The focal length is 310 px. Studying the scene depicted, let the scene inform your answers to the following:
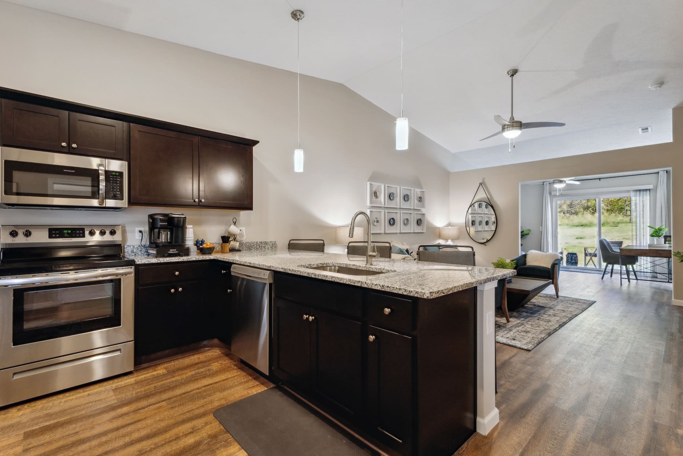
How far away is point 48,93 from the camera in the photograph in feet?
9.13

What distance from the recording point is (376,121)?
5.88m

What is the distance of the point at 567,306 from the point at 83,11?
22.3 feet

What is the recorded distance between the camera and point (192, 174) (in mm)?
3210

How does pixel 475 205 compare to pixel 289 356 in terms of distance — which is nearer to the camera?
pixel 289 356

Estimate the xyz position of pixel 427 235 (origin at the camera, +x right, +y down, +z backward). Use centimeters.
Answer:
(195, 17, -713)

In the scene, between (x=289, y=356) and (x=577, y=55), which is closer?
(x=289, y=356)

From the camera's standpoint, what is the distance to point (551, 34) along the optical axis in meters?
3.49

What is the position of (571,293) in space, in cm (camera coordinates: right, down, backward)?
(424, 119, -575)

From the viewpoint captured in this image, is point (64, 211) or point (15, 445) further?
point (64, 211)

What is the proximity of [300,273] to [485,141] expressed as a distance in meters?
6.32

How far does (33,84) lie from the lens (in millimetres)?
2728

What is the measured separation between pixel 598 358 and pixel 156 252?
413cm

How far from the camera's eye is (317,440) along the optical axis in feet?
5.82

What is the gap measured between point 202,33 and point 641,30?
181 inches

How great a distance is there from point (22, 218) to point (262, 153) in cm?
240

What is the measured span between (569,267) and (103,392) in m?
10.9

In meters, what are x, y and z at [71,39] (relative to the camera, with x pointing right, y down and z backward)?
(-2.49, -1.73, -2.90)

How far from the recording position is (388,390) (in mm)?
1537

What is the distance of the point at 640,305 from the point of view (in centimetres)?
479

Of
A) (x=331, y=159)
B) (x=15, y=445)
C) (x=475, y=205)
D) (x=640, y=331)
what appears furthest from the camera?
(x=475, y=205)

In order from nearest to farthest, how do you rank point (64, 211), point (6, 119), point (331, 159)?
point (6, 119)
point (64, 211)
point (331, 159)

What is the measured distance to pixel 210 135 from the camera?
3322 millimetres
